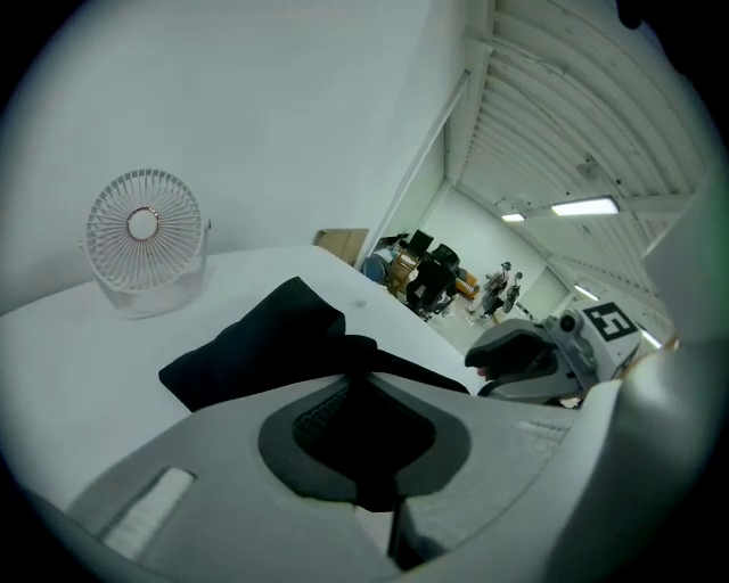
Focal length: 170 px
How far away does the point at <355, 222> sit from the point where this was shot in centimeters? Digits only.
106.2
I'm wondering how far the point at <468, 178> is from the point at <504, 207>. Use centimeters. Digits only.
116.5
Depth to the point at <376, 167>, please. Use centimeters. Digits only.
84.2
Does the point at <504, 207> lie beyond 800 centimetres of the camera? Reply YES or NO.
NO
What is the Euclidean distance between the point at <355, 222> and the point at <375, 187> in centimeters? Digits only.
25.4
how far the point at <376, 167> from the point at <252, 205>
Use centimeters. Digits only.
72.9
Which one is more in the foreground, the point at <375, 187> or the point at <252, 205>?
point at <252, 205>
